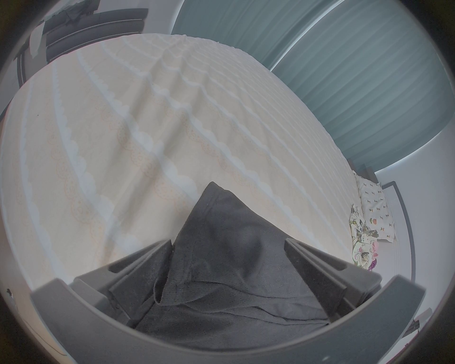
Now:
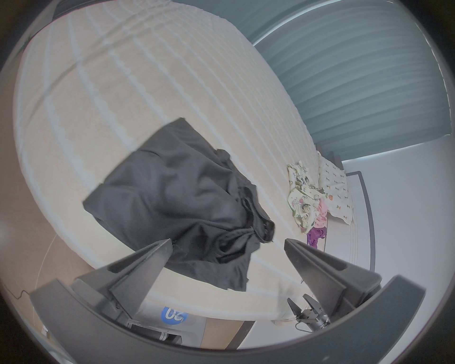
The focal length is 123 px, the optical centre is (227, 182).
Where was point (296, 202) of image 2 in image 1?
[357, 253]
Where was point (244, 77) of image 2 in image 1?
[304, 133]
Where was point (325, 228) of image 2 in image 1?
[375, 260]
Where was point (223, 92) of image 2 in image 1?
[309, 181]
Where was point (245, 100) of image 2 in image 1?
[319, 174]
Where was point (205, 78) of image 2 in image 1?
[295, 170]
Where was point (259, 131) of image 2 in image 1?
[334, 205]
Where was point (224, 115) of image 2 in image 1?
[319, 215]
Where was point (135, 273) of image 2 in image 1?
on the gripper
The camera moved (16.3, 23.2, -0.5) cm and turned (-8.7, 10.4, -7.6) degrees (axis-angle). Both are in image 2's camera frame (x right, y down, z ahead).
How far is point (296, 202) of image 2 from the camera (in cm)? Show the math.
Match in image 1: (357, 253)
Lens distortion: too large to triangulate
Depth by eye ~ 46.1 cm
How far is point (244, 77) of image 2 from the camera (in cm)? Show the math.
Match in image 1: (304, 133)
Lens distortion: too large to triangulate
Depth by eye ~ 41.2 cm
